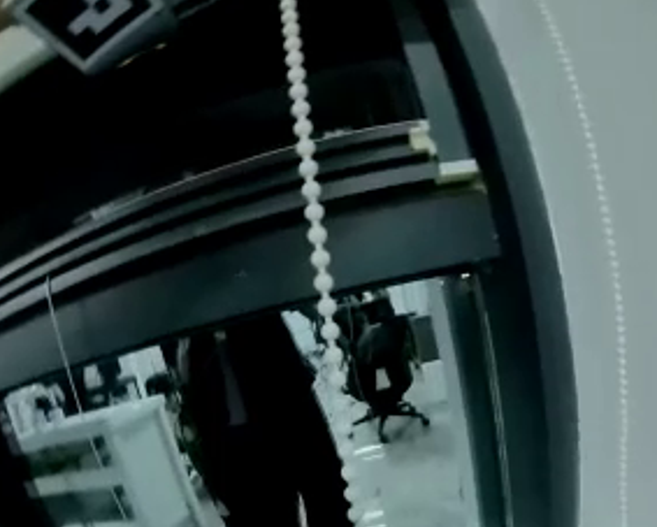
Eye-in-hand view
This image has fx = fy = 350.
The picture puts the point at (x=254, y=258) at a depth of 31.2 cm.
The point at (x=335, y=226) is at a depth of 31.1 cm.
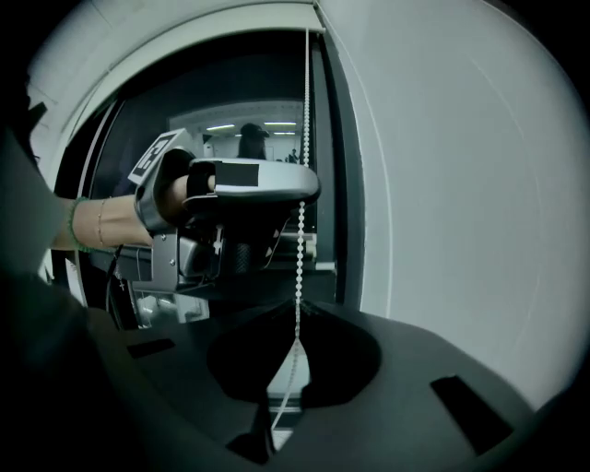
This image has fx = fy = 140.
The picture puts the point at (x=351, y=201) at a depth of 20.5 cm.
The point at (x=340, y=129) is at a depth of 21.0 cm.
